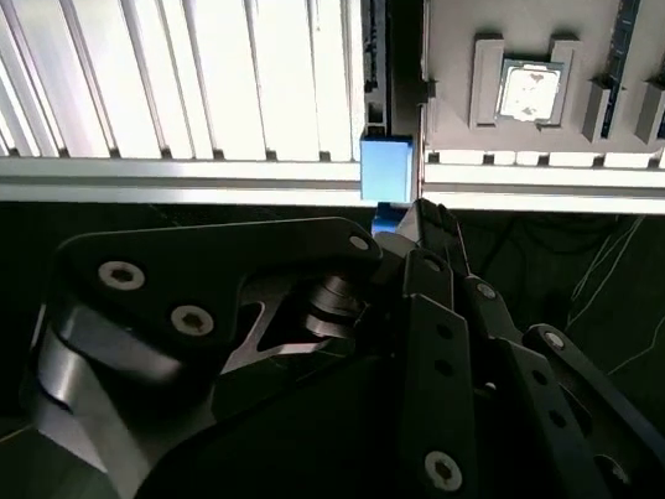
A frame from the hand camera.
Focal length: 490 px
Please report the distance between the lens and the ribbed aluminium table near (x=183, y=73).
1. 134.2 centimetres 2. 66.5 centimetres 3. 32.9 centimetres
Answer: 3.
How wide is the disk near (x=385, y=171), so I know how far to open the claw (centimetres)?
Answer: 2.0 centimetres.
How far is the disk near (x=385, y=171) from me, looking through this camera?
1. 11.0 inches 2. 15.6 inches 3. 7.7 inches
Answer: 3.
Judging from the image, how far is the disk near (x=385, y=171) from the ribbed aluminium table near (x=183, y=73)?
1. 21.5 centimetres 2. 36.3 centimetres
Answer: 1.
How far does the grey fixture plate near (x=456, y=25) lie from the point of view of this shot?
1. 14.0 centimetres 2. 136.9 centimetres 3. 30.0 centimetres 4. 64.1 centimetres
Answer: 3.
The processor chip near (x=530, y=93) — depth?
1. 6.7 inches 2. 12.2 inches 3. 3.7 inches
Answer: 2.
